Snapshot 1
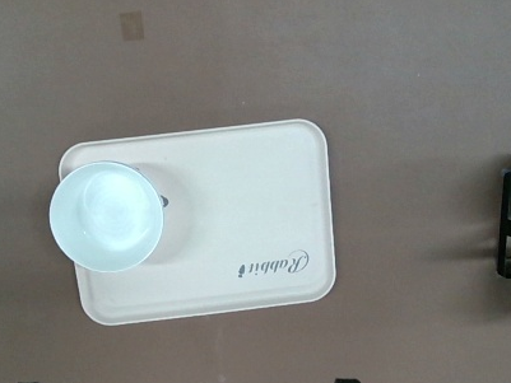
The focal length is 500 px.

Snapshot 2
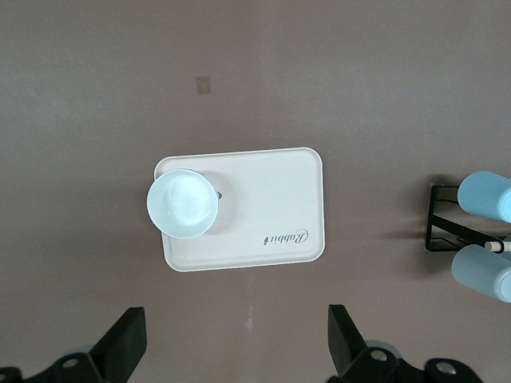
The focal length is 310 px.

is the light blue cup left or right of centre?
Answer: Right.
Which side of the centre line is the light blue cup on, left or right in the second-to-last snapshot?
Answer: Left.
